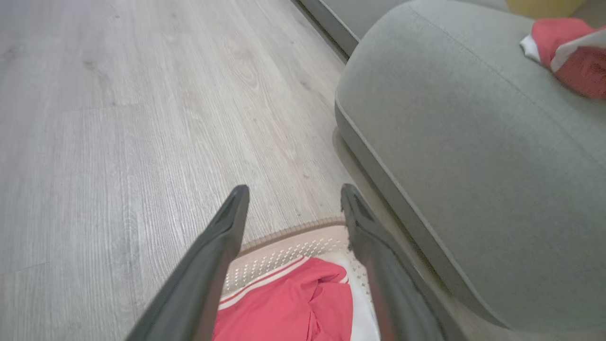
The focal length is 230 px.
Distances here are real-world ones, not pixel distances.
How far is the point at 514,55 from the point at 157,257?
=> 607 millimetres
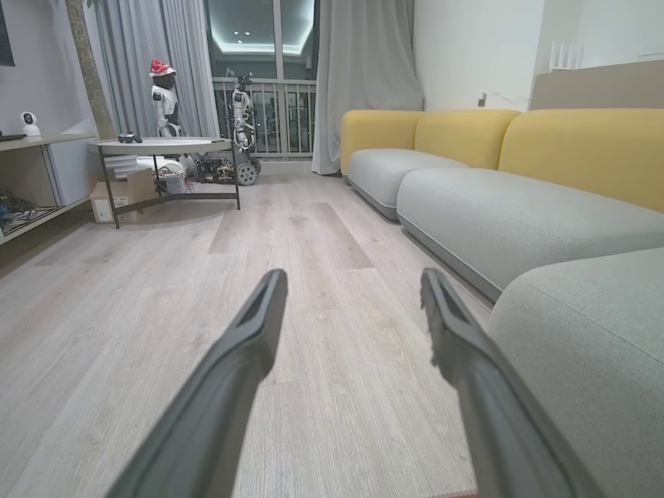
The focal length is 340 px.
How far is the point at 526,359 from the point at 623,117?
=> 1191 millimetres
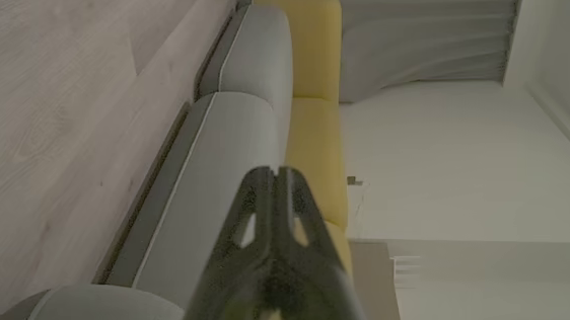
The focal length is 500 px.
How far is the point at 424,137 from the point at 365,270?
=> 1365 millimetres
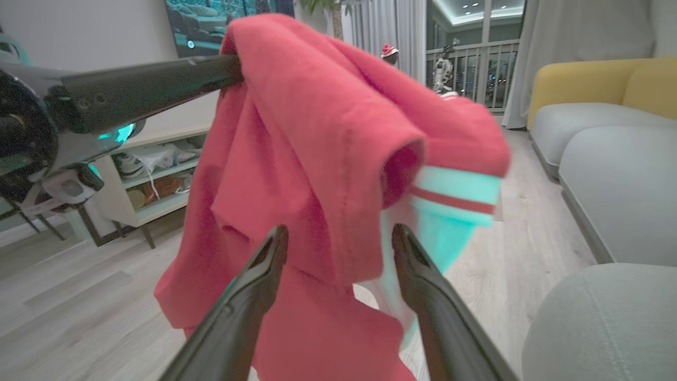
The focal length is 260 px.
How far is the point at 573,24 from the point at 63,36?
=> 3886 millimetres
